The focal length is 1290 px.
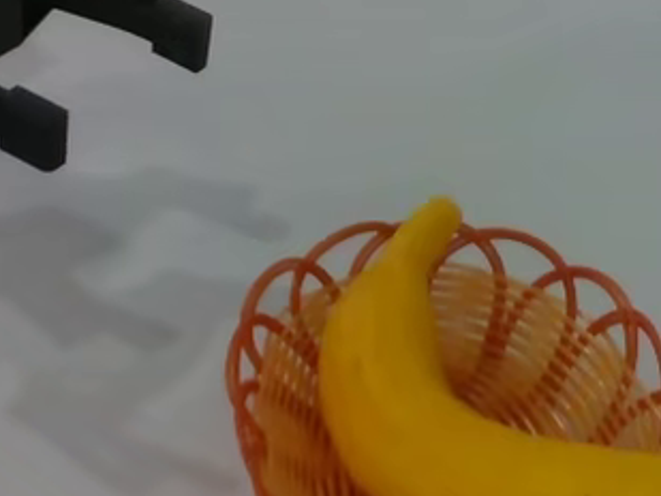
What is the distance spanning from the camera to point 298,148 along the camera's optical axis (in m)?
0.537

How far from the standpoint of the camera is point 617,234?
482mm

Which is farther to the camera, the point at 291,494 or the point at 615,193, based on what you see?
the point at 615,193

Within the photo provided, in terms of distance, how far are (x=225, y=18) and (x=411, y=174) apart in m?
0.169

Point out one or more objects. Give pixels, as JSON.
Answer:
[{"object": "banana", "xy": [535, 488]}]

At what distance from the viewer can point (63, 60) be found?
60.6 centimetres

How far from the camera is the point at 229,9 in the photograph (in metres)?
0.649

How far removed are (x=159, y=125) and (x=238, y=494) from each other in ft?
0.727

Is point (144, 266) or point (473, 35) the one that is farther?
point (473, 35)

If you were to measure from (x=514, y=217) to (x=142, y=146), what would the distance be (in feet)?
0.523

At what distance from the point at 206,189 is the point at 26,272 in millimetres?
81

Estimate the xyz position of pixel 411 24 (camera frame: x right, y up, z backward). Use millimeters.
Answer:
(40, 110, -632)

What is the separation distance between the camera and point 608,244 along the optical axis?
476 mm

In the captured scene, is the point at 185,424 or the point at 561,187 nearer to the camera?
the point at 185,424

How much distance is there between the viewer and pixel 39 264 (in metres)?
0.474

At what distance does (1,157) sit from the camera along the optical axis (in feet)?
1.763

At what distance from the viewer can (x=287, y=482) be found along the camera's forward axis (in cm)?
35.7

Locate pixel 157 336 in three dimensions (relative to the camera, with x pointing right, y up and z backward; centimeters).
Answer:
(-5.8, -3.0, -43.9)
